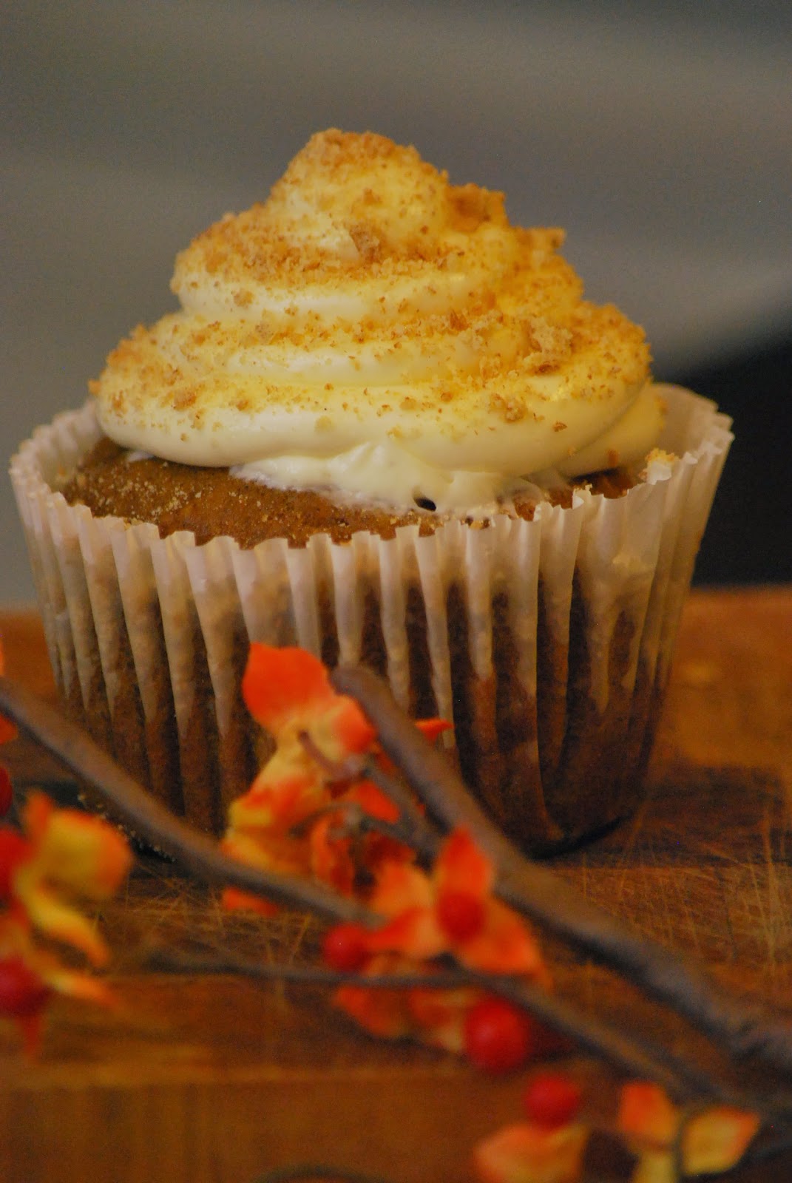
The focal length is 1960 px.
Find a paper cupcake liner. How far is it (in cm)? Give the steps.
Position in the image: (396, 612)
Endpoints: (46, 630), (674, 636)
Size in the image = sqrt((674 - 46)^2 + (636 - 630)^2) = 628 px
True size ≈ 6.4 cm
Distance = focal length * true size / size in the image = 1960 * 6.4 / 628 = 20.0 cm
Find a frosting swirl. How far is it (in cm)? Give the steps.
Position in the image: (380, 343)
Endpoints: (139, 329), (645, 362)
Size in the image = sqrt((645 - 139)^2 + (362 - 329)^2) = 507 px
True size ≈ 5.2 cm
Distance = focal length * true size / size in the image = 1960 * 5.2 / 507 = 20.1 cm
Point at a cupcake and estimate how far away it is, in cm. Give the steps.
Position in the image: (379, 497)
Endpoints: (24, 443), (699, 538)
Size in the image = sqrt((699 - 24)^2 + (538 - 443)^2) = 682 px
True size ≈ 7.0 cm
Distance = focal length * true size / size in the image = 1960 * 7.0 / 682 = 20.1 cm
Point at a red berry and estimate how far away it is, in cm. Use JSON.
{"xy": [498, 1035], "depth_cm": 15.0}
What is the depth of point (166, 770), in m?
0.21
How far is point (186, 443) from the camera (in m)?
0.20
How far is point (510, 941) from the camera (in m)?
0.15
